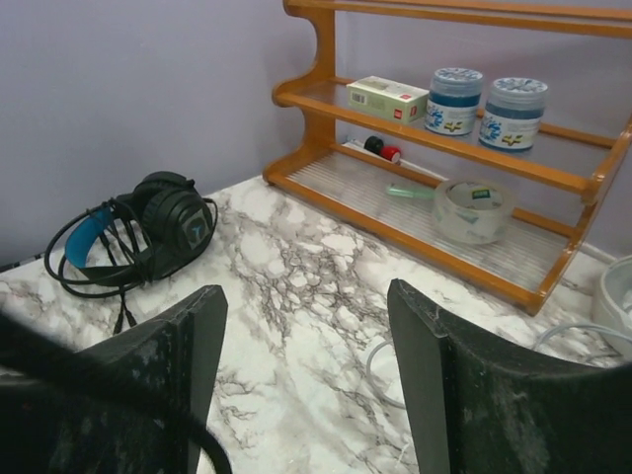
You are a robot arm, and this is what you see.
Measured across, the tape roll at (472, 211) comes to 10.6cm.
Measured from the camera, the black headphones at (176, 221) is 50.7cm away.
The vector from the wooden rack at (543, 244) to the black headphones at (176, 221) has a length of 51.0cm.
